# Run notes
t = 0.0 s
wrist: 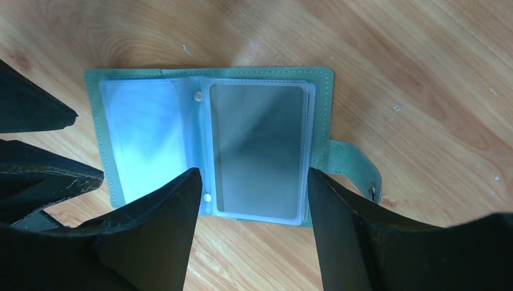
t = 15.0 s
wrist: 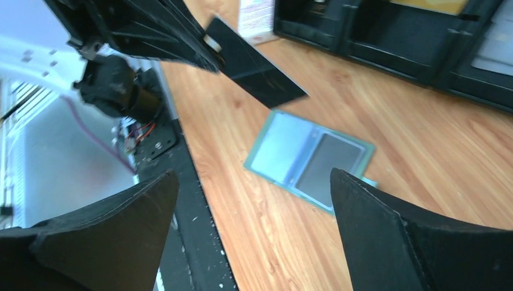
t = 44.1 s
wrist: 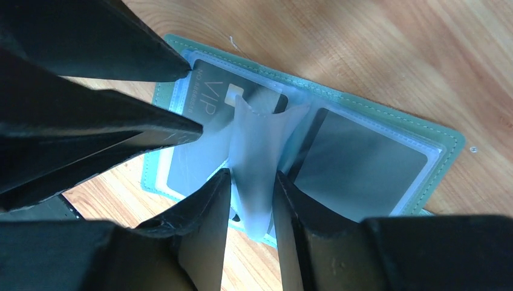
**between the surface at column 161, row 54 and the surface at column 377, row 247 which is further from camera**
surface at column 161, row 54

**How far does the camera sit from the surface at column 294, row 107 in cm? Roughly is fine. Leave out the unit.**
13

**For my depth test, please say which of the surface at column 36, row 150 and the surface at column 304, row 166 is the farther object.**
surface at column 304, row 166

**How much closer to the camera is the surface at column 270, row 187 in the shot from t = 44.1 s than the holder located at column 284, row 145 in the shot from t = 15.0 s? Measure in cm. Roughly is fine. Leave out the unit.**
23

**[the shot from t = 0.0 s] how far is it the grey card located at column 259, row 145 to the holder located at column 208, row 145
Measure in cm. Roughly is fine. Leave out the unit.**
3

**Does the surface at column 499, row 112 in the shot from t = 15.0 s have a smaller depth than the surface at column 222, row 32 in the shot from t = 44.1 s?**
no

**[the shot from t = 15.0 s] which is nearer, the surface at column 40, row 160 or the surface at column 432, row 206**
surface at column 432, row 206

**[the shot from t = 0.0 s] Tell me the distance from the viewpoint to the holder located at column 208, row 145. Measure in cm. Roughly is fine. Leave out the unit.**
17

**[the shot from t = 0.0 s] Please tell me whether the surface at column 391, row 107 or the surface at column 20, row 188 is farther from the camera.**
surface at column 391, row 107

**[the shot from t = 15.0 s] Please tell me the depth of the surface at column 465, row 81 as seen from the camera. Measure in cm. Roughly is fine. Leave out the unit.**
27

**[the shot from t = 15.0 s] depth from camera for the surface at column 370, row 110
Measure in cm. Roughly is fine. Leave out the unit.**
35

